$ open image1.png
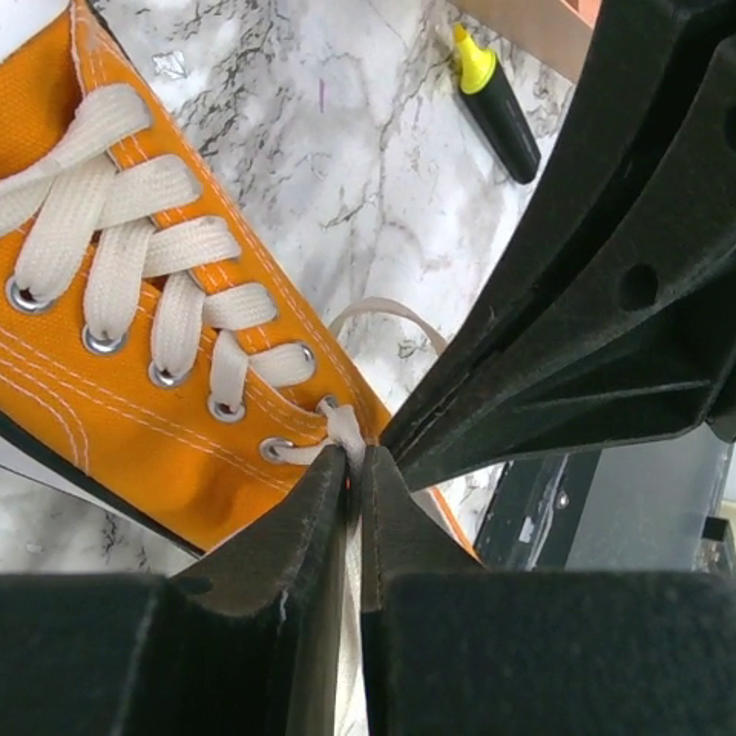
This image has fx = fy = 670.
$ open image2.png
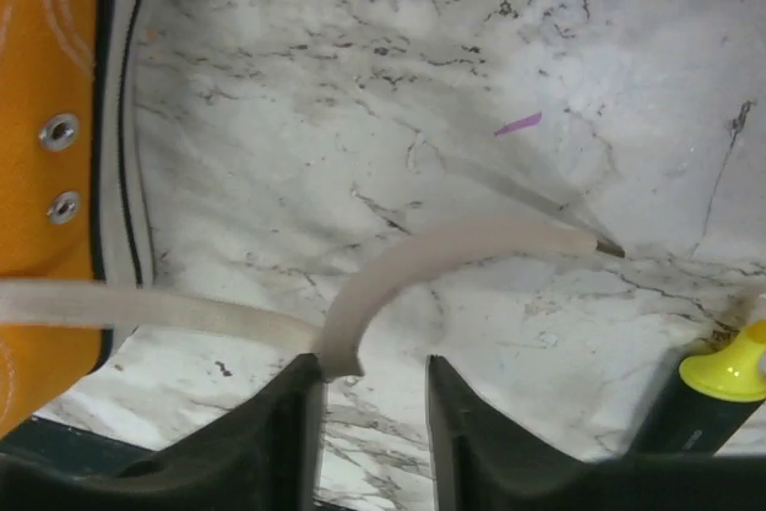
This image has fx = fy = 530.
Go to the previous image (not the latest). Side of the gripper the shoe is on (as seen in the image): left
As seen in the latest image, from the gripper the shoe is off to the left.
